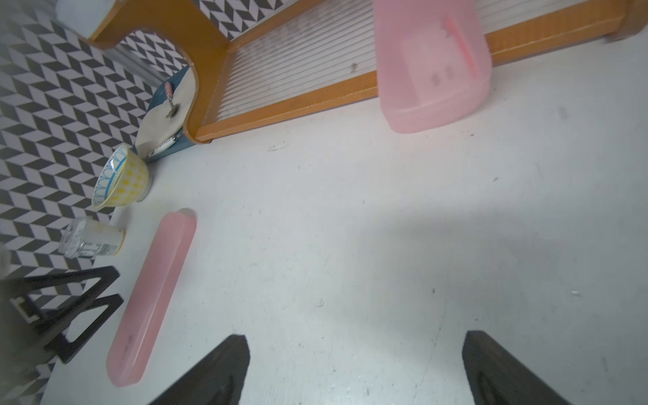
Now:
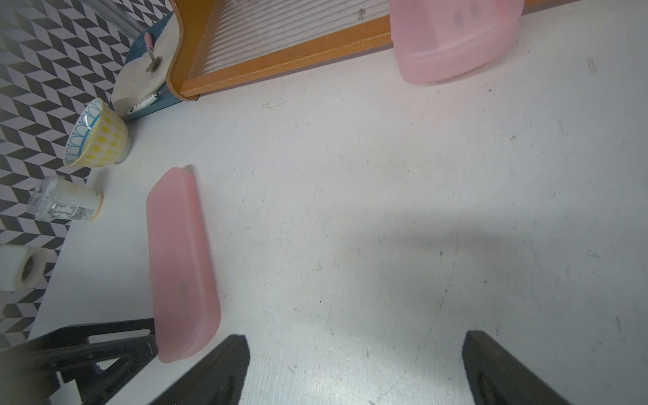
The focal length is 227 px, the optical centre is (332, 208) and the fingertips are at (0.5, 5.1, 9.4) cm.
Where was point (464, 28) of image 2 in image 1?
[442, 88]
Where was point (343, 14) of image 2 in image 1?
[337, 68]
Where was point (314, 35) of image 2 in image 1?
[313, 87]
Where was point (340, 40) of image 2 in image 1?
[335, 92]
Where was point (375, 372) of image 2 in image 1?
out of view
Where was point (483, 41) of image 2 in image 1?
[459, 96]
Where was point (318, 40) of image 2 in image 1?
[316, 91]
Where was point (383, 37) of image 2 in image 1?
[373, 90]
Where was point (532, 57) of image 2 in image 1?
[509, 104]
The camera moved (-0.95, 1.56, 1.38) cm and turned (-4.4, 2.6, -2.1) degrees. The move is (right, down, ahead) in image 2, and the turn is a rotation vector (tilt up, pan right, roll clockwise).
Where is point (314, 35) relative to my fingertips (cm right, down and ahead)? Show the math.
Match in image 1: (313, 87)
Lens distortion: small, but non-square pixels can throw off triangulation
Estimated depth ≈ 23.5 cm
Right of the camera ≈ -1.9 cm
Down from the camera ≈ -16.8 cm
Offset = (right, down, depth) − fingertips = (-1.9, -16.8, 23.5) − (0.5, 5.1, 9.4) = (-2.4, -21.9, 14.1) cm
If I closed now, would that point be between the fingertips? no
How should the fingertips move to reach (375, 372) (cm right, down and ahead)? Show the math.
Match in image 1: out of view, so can't triangulate
Estimated depth ≈ 14.5 cm
Right of the camera ≈ 2.7 cm
Down from the camera ≈ 9.8 cm
Offset = (right, down, depth) − fingertips = (2.7, 9.8, 14.5) − (0.5, 5.1, 9.4) = (2.2, 4.7, 5.1) cm
If I closed now, would that point be between the fingertips? no
